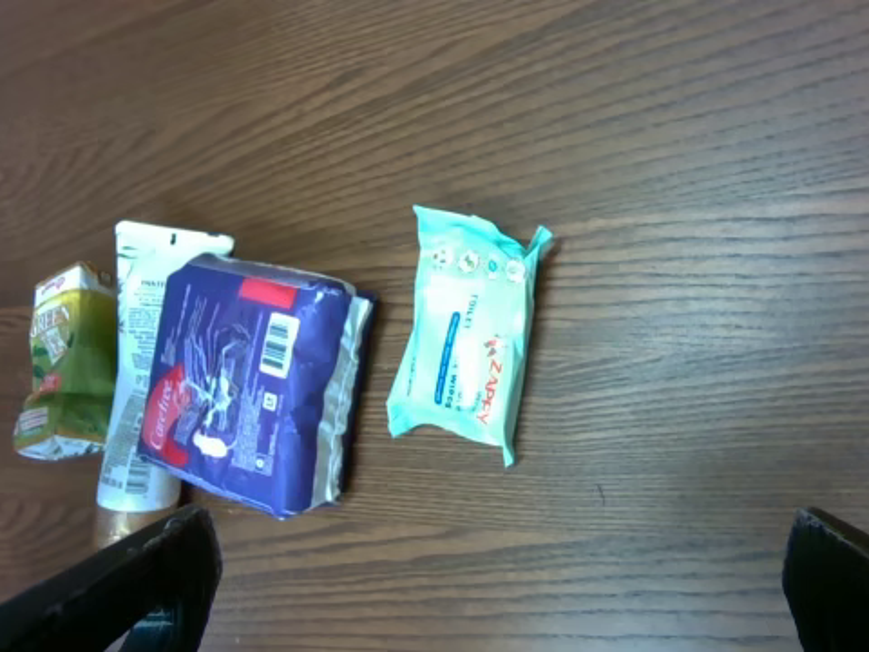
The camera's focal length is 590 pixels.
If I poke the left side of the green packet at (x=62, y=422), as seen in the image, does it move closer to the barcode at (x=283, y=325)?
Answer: yes
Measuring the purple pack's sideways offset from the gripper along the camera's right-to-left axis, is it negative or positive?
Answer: positive
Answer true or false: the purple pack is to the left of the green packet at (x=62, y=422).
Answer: false
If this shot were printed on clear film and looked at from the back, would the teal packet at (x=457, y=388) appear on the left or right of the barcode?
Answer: left
